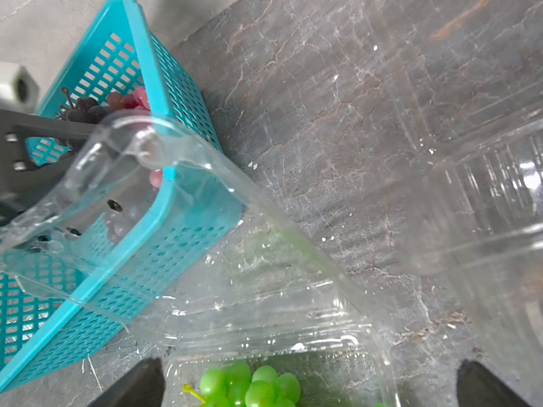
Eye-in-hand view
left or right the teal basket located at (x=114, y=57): left
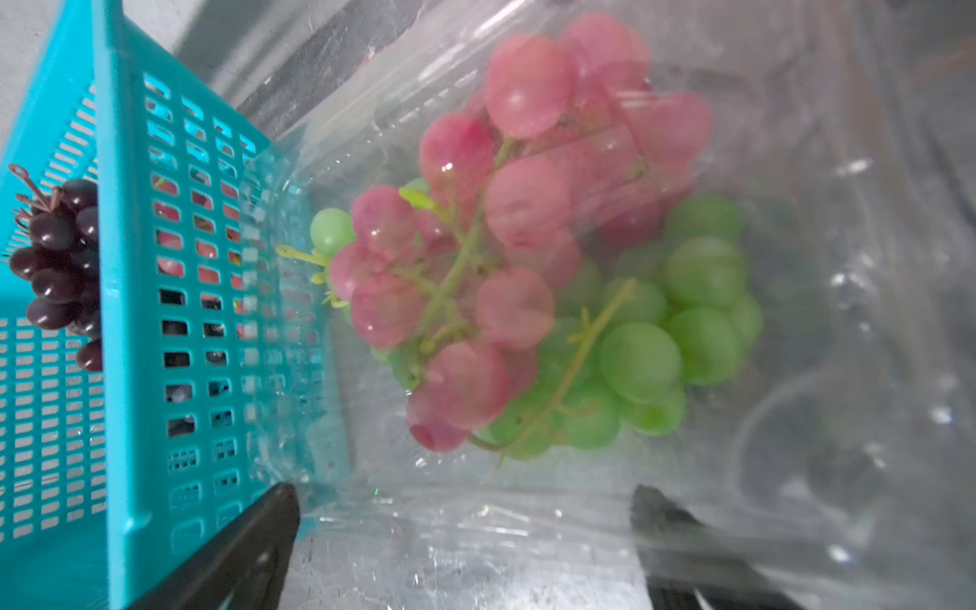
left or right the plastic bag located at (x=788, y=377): right
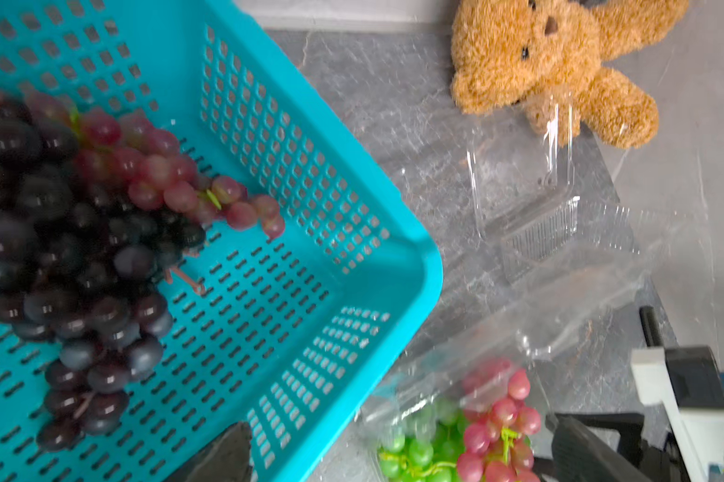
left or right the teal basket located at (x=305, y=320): left
